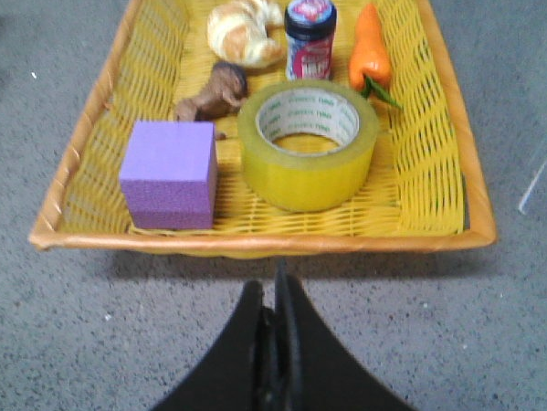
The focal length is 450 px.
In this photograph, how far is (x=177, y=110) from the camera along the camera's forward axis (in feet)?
1.323

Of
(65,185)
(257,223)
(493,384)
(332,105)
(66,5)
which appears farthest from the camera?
(66,5)

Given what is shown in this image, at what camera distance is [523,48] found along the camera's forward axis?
0.499 meters

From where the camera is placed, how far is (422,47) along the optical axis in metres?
0.397

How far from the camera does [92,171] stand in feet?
1.098

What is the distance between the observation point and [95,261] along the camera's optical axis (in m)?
0.345

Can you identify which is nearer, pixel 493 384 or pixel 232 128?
pixel 493 384

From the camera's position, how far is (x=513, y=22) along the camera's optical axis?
0.532 m

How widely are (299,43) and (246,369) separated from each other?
1.235 ft

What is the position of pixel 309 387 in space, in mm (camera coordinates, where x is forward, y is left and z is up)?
(69, -5, -27)

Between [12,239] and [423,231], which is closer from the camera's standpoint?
[423,231]

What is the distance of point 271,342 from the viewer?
0.318ft

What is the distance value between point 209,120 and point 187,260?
0.145 meters

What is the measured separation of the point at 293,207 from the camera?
1.154ft

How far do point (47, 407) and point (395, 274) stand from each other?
245 millimetres

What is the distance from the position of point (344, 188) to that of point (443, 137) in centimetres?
8.3

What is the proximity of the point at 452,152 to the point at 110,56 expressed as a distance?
304 mm

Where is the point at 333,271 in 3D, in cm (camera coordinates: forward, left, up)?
(33.4, -4.4, -4.9)

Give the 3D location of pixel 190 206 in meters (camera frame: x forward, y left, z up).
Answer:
(0.323, 0.060, -0.001)

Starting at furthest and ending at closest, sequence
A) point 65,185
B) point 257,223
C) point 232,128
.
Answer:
point 232,128, point 257,223, point 65,185

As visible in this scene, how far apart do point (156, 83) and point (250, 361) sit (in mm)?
405

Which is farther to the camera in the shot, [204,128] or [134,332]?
[204,128]

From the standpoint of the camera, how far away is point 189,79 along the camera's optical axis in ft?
1.521
